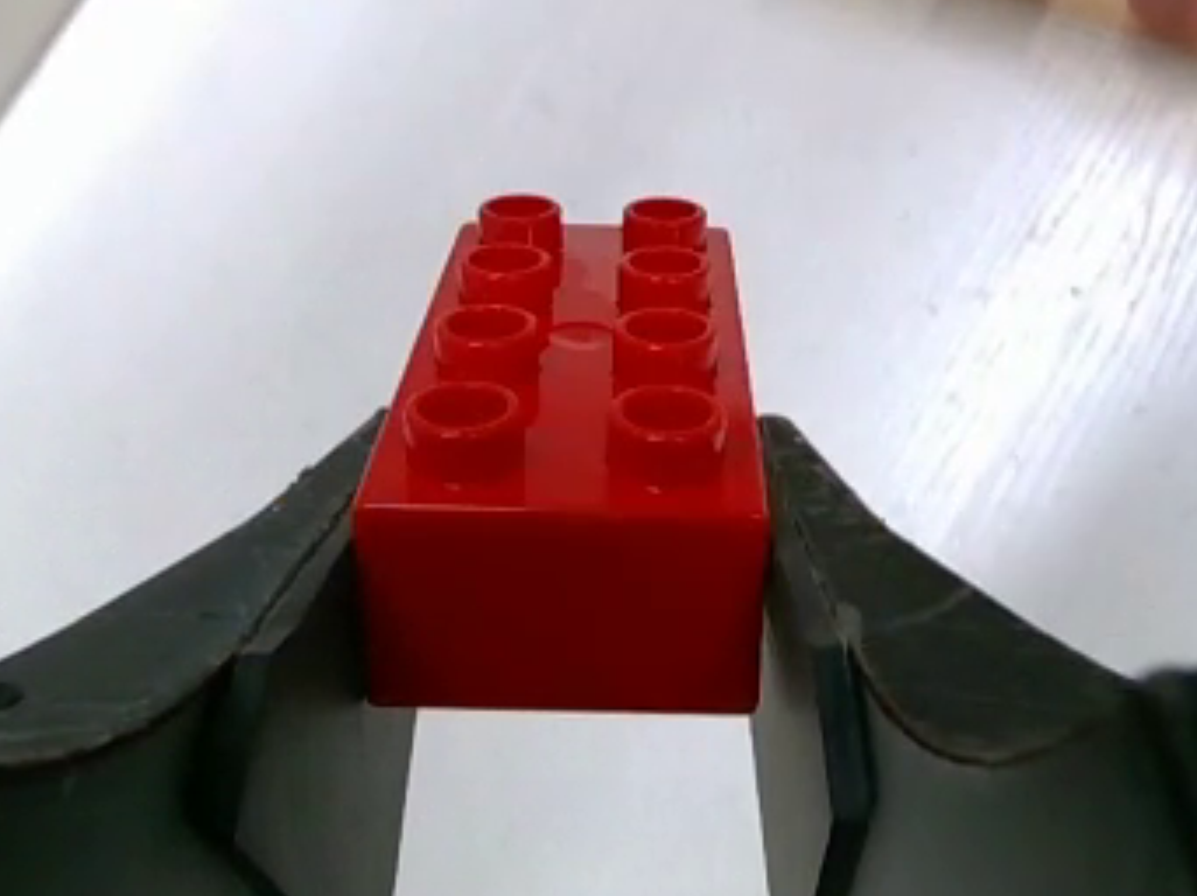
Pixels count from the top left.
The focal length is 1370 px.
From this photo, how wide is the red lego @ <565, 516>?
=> 3.1cm
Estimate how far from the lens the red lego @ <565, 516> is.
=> 10.4cm
